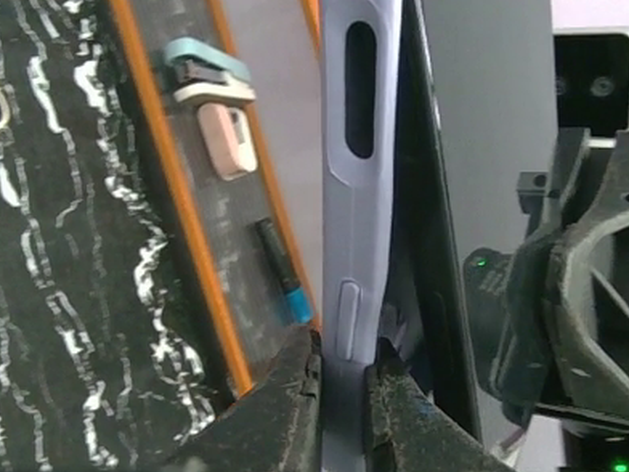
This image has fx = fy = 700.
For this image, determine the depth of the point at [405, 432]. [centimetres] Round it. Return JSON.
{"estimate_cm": 9}
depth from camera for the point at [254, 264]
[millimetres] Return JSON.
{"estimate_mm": 646}
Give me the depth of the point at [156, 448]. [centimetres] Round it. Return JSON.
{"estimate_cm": 48}
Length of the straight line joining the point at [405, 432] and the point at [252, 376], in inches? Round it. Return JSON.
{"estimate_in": 20}
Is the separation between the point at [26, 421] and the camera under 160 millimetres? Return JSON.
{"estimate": false}
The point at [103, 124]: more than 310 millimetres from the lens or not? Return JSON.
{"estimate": true}
